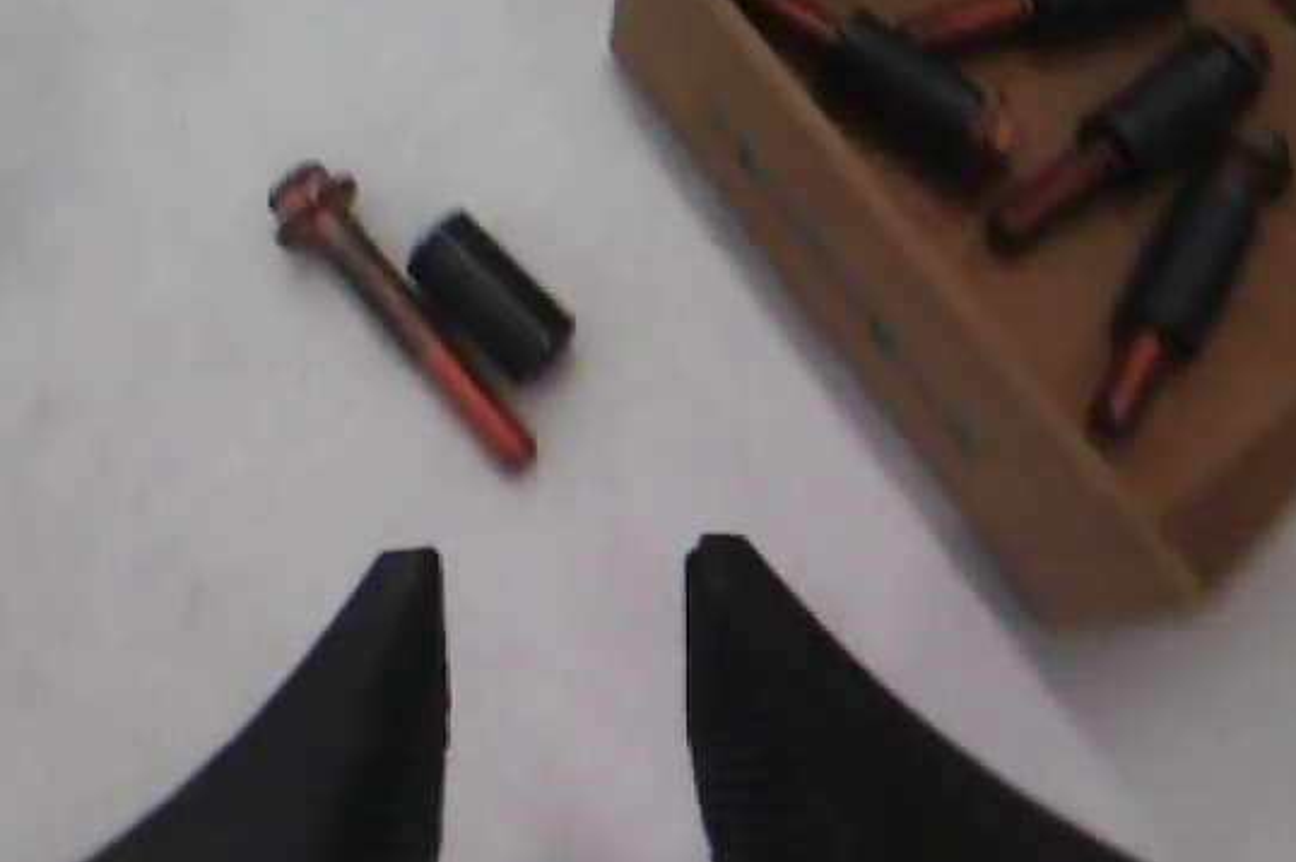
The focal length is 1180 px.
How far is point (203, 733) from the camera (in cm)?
22.0
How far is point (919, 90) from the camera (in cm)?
25.0
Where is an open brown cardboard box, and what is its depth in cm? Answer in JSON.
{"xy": [851, 326], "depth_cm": 23.8}
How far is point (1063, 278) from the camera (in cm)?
25.8
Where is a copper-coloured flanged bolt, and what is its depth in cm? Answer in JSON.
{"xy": [405, 321], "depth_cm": 23.8}
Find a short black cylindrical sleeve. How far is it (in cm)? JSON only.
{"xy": [492, 294], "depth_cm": 23.4}
